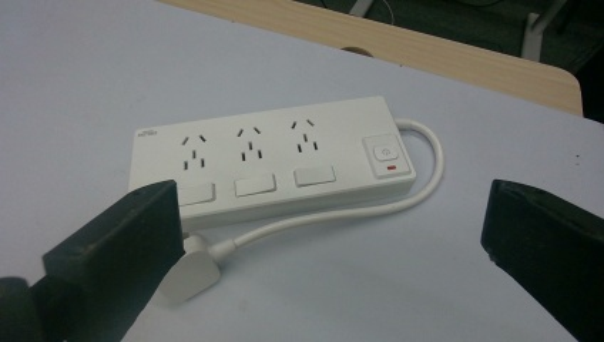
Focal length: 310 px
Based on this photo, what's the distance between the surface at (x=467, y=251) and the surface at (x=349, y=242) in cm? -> About 8.7 cm, straight-line.
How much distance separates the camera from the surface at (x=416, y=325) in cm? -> Depth: 20.2 cm.
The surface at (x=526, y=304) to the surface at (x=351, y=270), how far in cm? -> About 12.0 cm apart.
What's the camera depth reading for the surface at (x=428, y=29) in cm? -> 131.5 cm or so.
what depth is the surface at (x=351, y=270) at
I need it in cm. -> It's roughly 22.0 cm from the lens.
